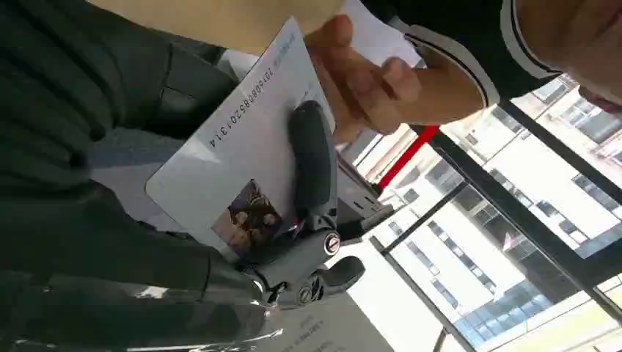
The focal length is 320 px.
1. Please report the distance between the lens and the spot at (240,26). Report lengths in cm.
46.4 cm
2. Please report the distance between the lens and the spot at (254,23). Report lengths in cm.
47.7 cm
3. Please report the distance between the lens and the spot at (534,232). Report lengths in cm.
266.5 cm
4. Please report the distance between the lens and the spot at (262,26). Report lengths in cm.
49.3 cm
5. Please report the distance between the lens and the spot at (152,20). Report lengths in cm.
37.6 cm
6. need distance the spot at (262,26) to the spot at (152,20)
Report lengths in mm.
171 mm
